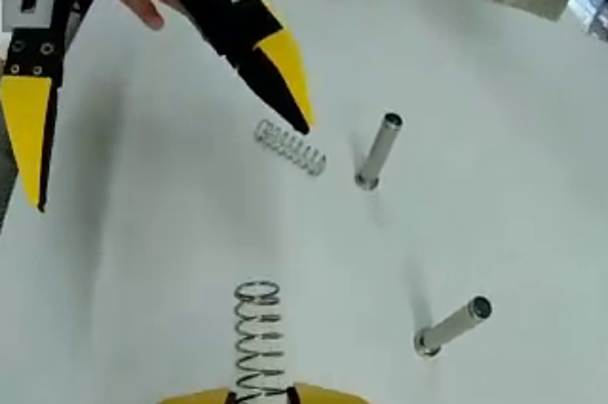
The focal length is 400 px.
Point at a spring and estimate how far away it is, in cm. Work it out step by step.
Pixel: (289, 145)
Opposite edges: (257, 125), (323, 167)
Size in the image = √((323 - 257)² + (167 - 125)²) = 78 px
Physical size ≈ 5.5 cm
Depth = focal length × physical size / size in the image = 400 × 5.5 / 78 = 28.2 cm
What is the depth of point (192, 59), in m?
0.327
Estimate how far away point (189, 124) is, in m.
0.282
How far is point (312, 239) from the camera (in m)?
0.235
